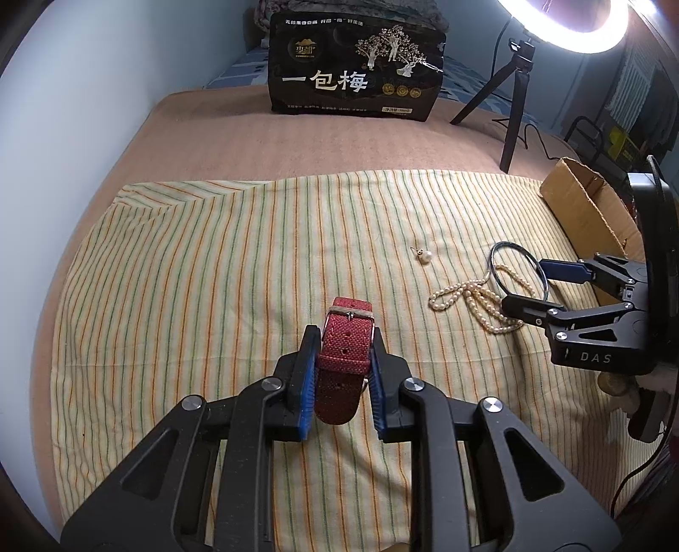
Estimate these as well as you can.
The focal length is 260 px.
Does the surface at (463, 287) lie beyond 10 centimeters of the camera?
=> yep
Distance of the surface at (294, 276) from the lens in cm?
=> 16.9 centimeters
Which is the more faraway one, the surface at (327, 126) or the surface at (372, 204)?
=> the surface at (327, 126)
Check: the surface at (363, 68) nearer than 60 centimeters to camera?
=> yep
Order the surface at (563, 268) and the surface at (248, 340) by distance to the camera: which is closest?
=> the surface at (248, 340)
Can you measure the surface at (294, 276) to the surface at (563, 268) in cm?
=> 23.2 centimeters
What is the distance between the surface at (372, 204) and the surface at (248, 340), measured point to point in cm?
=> 14.5 centimeters
